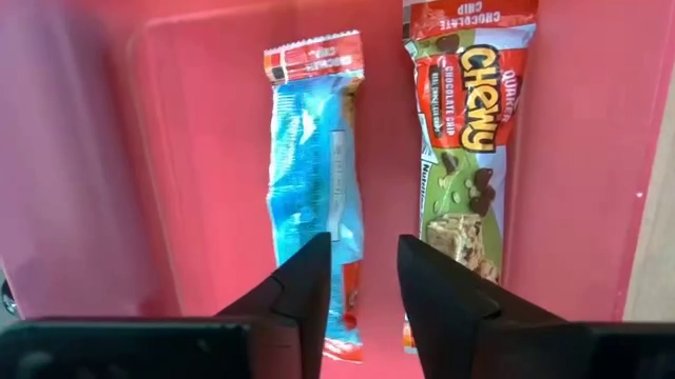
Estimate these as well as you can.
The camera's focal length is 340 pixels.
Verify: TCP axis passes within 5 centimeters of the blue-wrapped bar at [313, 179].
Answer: yes
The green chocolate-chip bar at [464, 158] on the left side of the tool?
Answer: no
